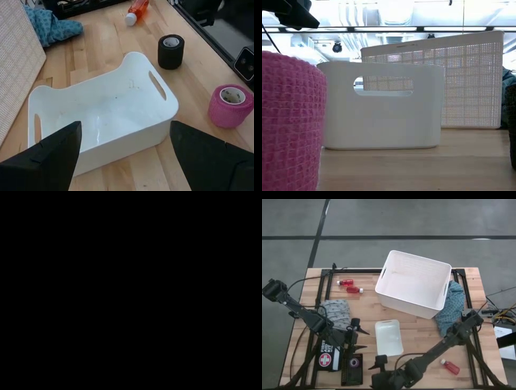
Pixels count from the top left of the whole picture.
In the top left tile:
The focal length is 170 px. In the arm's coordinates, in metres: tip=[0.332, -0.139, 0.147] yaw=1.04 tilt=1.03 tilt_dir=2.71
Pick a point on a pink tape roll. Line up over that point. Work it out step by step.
Pink tape roll: at (229, 106)
Going straight down, the gripper lands at: (139, 184)
Offset right in the image ≈ 0.129 m
Offset up in the image ≈ 0.077 m
Image right, in the arm's axes = (cos(yaw), sin(yaw)) = (cos(1.04), sin(1.04)) = (0.506, 0.862)
Image up, in the arm's axes = (-sin(yaw), cos(yaw)) = (-0.862, 0.506)
Move = offset right × image right + offset up × image up = 0.129 × (0.506, 0.862) + 0.077 × (-0.862, 0.506) = (-0.001, 0.150) m
Goal = tip + move = (0.332, -0.139) + (-0.001, 0.150) = (0.331, 0.011) m
Distance to move = √((-0.001)² + 0.150²) = 0.150 m
Lined up to begin with (within 0.02 m)? 0.150 ≥ 0.02, so no
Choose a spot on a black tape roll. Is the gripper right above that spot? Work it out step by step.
Black tape roll: at (171, 51)
Going straight down, the gripper lands at: (139, 184)
Offset right in the image ≈ 0.085 m
Offset up in the image ≈ 0.213 m
Image right, in the arm's axes = (cos(yaw), sin(yaw)) = (cos(1.04), sin(1.04)) = (0.506, 0.862)
Image up, in the arm's axes = (-sin(yaw), cos(yaw)) = (-0.862, 0.506)
Move = offset right × image right + offset up × image up = 0.085 × (0.506, 0.862) + 0.213 × (-0.862, 0.506) = (-0.141, 0.181) m
Goal = tip + move = (0.332, -0.139) + (-0.141, 0.181) = (0.191, 0.042) m
Distance to move = √((-0.141)² + 0.181²) = 0.229 m
Lined up (within 0.02 m)? 0.229 ≥ 0.02, so no
